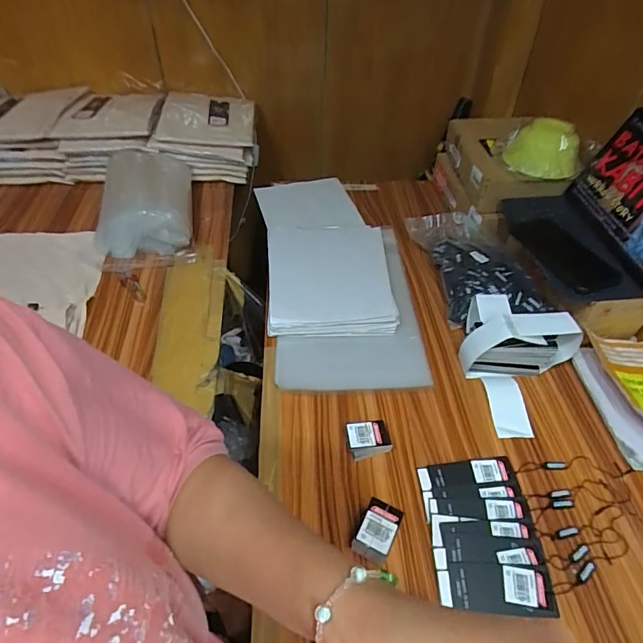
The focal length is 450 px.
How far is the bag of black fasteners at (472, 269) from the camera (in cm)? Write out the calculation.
Endpoints: (406, 219), (557, 310)
Real span ≈ 31.9 cm
Span in pixels = √((557 − 406)² + (310 − 219)²) = 176 px
Depth = focal length × real span / span in pixels = 450 × 31.9 / 176 = 81.6 cm
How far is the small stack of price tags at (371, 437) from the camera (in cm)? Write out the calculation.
Endpoints: (347, 443), (388, 433)
Real span ≈ 5.6 cm
Span in pixels = √((388 − 347)² + (443 − 433)²) = 42 px
Depth = focal length × real span / span in pixels = 450 × 5.6 / 42 = 60.0 cm
